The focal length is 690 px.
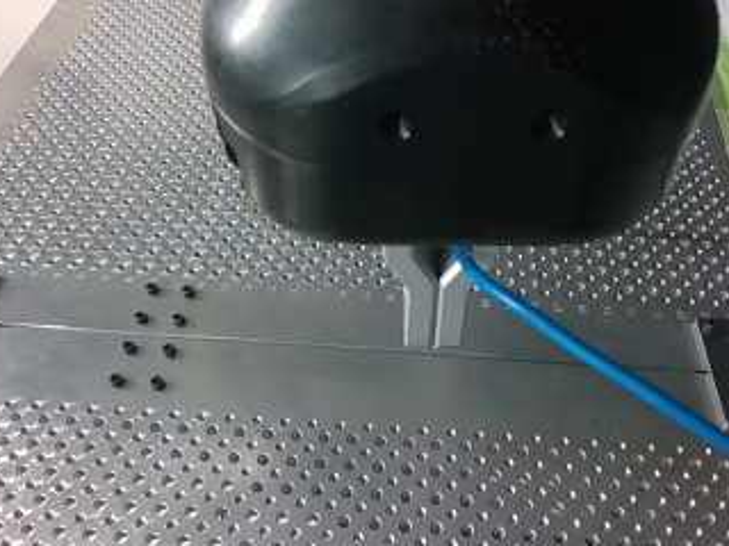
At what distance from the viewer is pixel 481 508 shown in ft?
1.487

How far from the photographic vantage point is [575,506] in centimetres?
45.4

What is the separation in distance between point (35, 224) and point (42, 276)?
68 millimetres

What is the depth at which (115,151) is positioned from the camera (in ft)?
2.309

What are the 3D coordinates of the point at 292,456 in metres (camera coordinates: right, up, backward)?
(-0.050, -0.127, -0.479)

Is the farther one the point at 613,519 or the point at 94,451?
the point at 94,451

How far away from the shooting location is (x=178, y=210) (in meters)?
0.647

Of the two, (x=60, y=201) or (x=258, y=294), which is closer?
(x=258, y=294)

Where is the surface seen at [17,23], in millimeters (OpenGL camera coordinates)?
(-430, 309, -882)

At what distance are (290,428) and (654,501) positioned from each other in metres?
0.254

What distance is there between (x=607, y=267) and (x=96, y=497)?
0.440m

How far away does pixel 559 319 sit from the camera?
22.04 inches

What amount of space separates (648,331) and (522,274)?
0.364 ft

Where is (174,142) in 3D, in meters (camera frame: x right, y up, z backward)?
(-0.193, 0.133, -0.715)

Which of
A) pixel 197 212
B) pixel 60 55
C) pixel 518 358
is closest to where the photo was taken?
pixel 518 358

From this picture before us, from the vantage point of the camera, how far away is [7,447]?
1.586ft

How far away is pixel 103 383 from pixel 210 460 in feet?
0.357

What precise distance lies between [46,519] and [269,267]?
25.4 centimetres

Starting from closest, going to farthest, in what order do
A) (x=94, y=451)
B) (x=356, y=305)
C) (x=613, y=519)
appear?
1. (x=613, y=519)
2. (x=94, y=451)
3. (x=356, y=305)

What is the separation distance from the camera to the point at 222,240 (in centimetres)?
62.2

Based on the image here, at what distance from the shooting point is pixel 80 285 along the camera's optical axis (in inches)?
23.02

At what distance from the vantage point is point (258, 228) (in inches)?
24.85

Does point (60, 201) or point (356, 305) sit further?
point (60, 201)
